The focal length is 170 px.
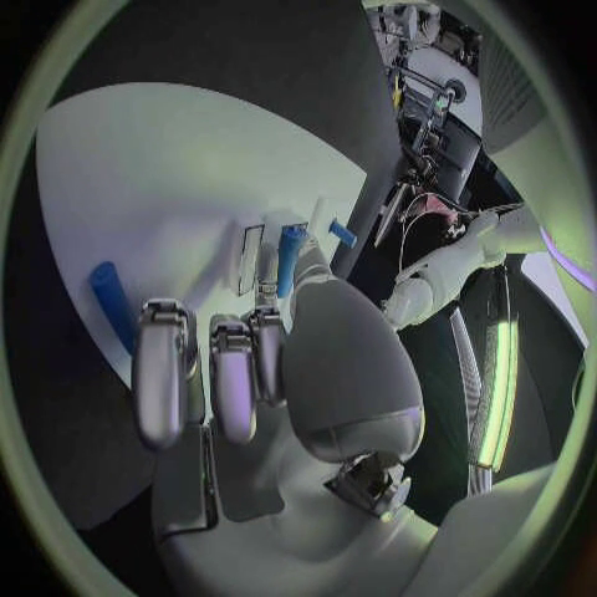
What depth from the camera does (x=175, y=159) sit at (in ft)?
0.20

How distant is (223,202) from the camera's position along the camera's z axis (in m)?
0.10

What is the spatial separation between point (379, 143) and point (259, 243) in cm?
30.7

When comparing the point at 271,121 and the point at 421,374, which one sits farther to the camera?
the point at 421,374

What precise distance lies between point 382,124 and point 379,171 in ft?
0.41

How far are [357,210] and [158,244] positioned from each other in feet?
1.22

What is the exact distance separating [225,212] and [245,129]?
46 mm

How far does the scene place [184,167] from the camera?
6.8cm

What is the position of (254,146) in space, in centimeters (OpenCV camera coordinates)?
(-2.7, -8.1, 9.3)

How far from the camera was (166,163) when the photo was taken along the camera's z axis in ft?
0.20

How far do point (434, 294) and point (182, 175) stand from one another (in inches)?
18.18

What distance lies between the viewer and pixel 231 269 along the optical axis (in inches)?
5.40

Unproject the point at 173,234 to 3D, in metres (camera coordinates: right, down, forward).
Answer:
(-0.073, -0.030, 0.082)

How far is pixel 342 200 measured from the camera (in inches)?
9.63

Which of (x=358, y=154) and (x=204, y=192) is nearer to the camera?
(x=204, y=192)

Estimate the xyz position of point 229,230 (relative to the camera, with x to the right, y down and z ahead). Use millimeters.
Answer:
(-49, -40, 116)

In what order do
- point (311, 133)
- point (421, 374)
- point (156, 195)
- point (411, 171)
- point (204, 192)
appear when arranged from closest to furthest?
1. point (156, 195)
2. point (204, 192)
3. point (311, 133)
4. point (411, 171)
5. point (421, 374)

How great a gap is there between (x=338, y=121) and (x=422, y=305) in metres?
0.33

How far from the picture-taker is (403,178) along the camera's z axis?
1.753ft

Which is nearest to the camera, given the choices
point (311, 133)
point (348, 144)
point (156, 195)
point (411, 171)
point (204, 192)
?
point (156, 195)

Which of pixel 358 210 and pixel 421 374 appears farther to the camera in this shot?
pixel 421 374

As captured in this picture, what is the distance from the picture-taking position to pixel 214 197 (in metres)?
0.09

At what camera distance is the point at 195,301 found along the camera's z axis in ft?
0.40
